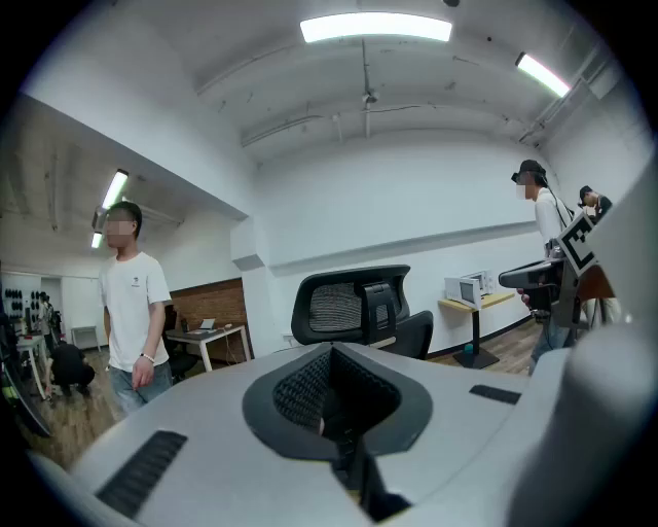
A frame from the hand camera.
depth at the point at (292, 143): 187 cm
camera-to-point at (424, 315) distance: 40 cm
more remote of the point at (216, 182) and the point at (214, 238): The point at (214, 238)
depth reading for the point at (407, 252): 173 cm
range to the point at (244, 331): 207 cm
